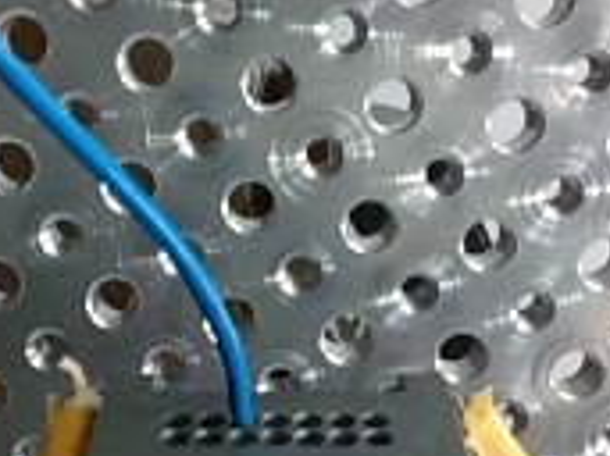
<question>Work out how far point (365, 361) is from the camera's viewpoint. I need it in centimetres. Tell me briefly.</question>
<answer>About 18.4 cm.</answer>
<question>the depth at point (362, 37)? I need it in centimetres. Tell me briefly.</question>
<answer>Its depth is about 17.3 cm.</answer>
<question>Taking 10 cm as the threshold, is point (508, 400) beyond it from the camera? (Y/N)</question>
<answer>Y</answer>
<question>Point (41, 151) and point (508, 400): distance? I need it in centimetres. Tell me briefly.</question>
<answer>Looks like 9.0 cm.</answer>
